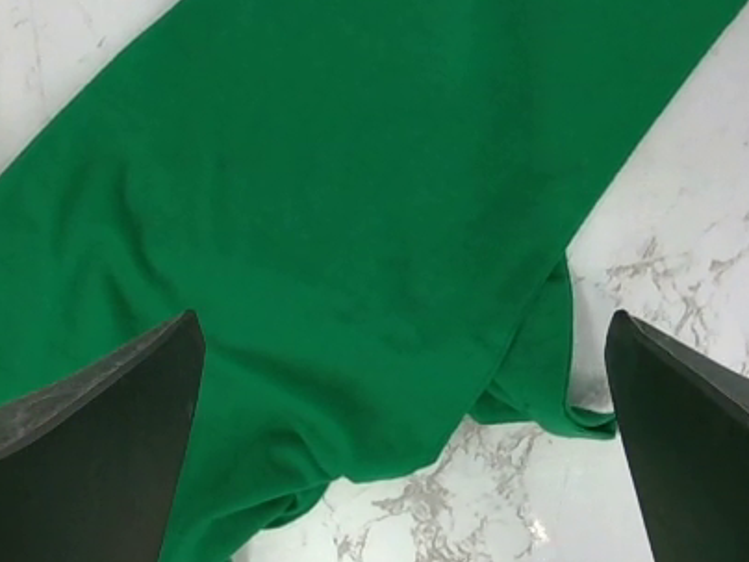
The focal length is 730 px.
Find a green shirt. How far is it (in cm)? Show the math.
Location: (360, 158)
Edge pixels: (157, 23), (451, 433)
Span in pixels = sqrt((451 - 157)**2 + (433 - 23)**2) = 505 px
Actual span ~ 20.9 cm
Depth = focal length * actual span / span in pixels = 730 * 20.9 / 505 = 30.2 cm
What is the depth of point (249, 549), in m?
0.332
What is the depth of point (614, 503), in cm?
31.8
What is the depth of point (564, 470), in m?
0.317
